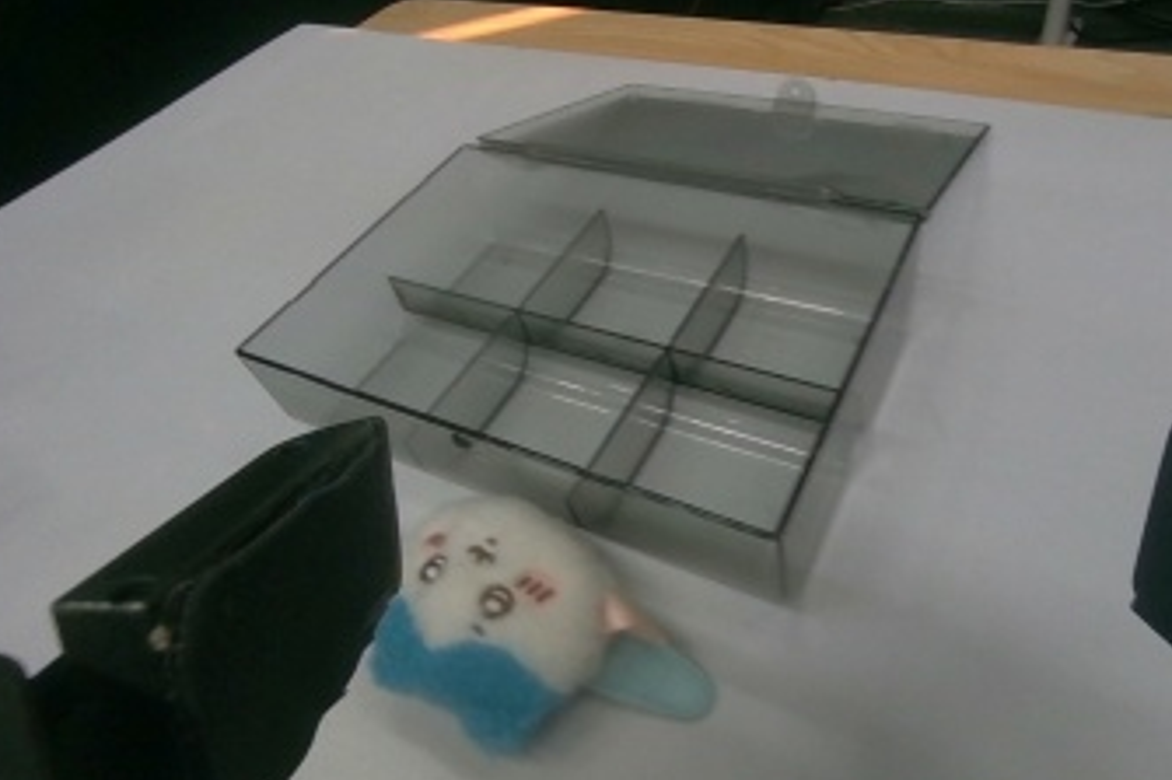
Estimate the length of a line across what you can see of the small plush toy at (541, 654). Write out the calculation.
Actual size ≈ 5.1 cm
Endpoints: (484, 747), (600, 560)
Size in pixels = √((600 − 484)² + (747 − 560)²) = 220 px
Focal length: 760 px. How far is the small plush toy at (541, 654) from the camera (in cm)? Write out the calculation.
Depth = focal length × actual size / size in pixels = 760 × 5.1 / 220 = 17.6 cm
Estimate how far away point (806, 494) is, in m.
0.182
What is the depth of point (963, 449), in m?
0.231
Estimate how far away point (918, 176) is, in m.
0.322
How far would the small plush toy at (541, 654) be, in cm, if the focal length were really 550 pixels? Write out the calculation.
Depth = focal length × actual size / size in pixels = 550 × 5.1 / 220 = 12.8 cm
